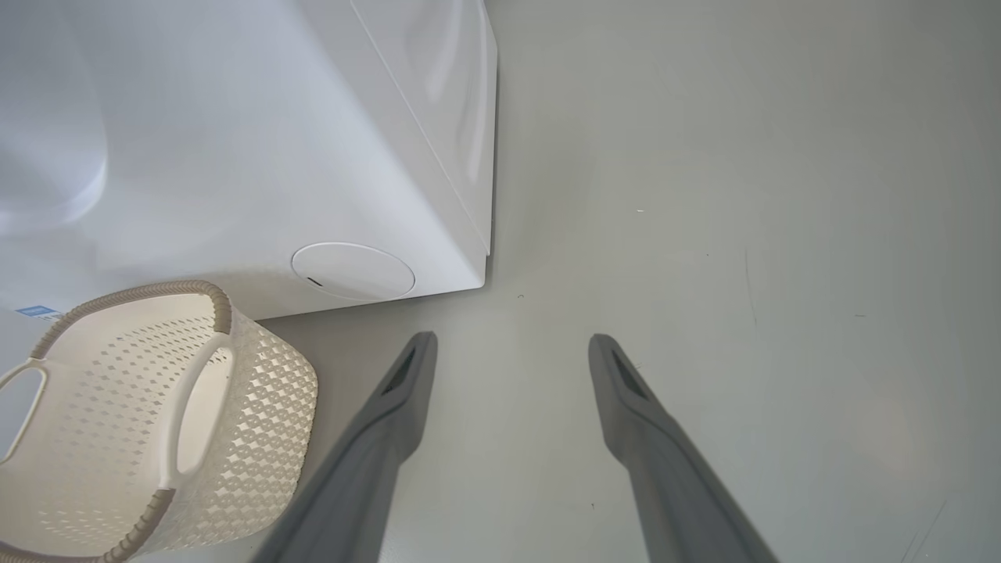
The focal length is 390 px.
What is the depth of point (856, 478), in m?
0.231
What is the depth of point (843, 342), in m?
0.269
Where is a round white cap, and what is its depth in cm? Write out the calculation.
Location: (353, 270)
Endpoints: (291, 262), (415, 281)
Span in pixels = sqrt((415 - 291)**2 + (281 - 262)**2) = 125 px
Physical span ~ 10.4 cm
Distance from the camera = focal length * physical span / span in pixels = 390 * 10.4 / 125 = 32.4 cm
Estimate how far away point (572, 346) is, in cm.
32.8
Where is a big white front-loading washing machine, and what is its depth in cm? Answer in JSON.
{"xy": [274, 155], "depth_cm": 22.0}
